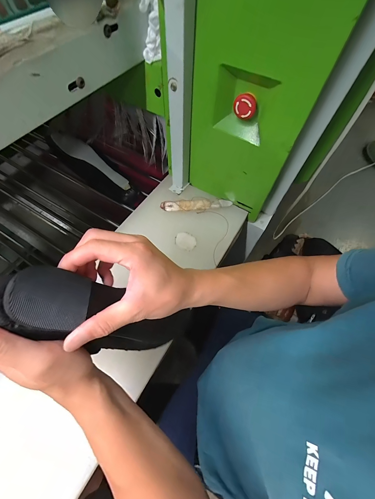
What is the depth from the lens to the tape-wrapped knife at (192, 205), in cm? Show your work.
Opposite edges: (160, 205), (232, 205)
Physical size across the view ~ 17.6 cm
Size in the image = 232 - 160 = 72 px
Focal length ~ 220 px
Distance = focal length * physical size / size in the image = 220 * 17.6 / 72 = 53.8 cm
